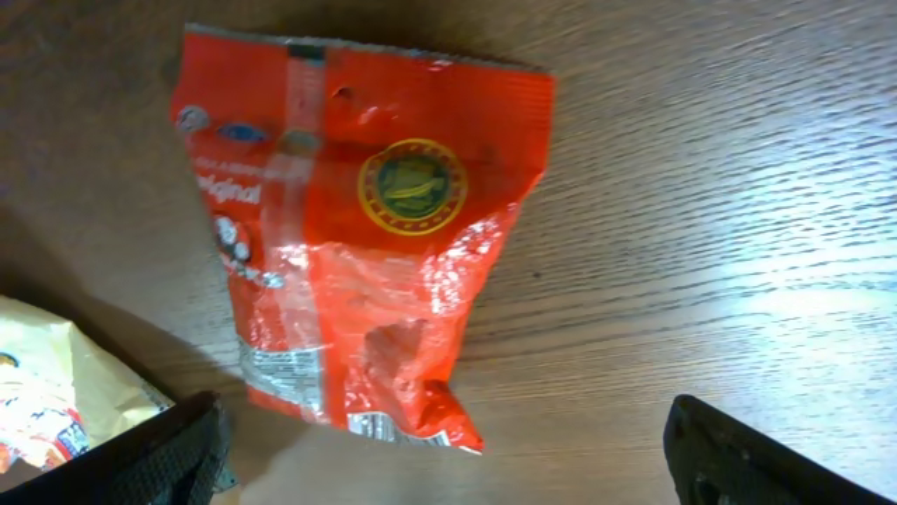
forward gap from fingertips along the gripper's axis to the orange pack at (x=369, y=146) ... 6 centimeters.
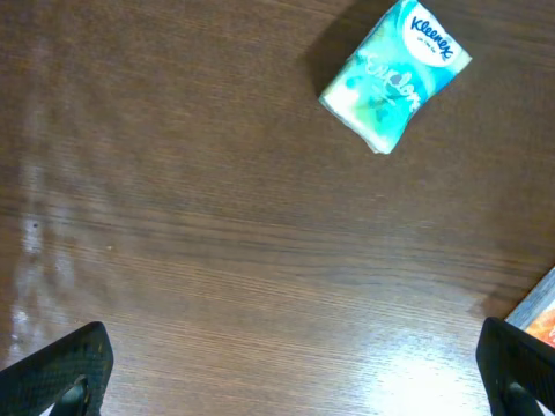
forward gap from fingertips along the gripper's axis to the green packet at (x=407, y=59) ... 15 centimeters.
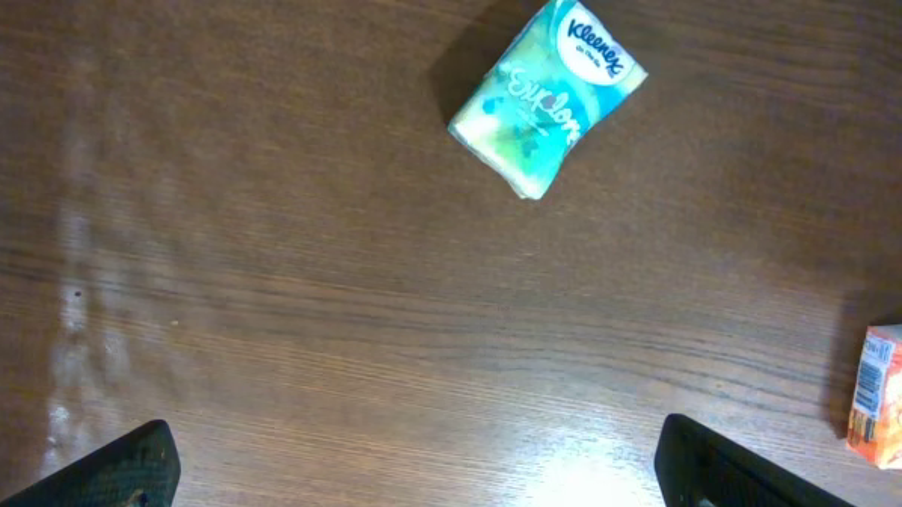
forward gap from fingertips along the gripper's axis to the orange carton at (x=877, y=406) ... 14 centimeters.
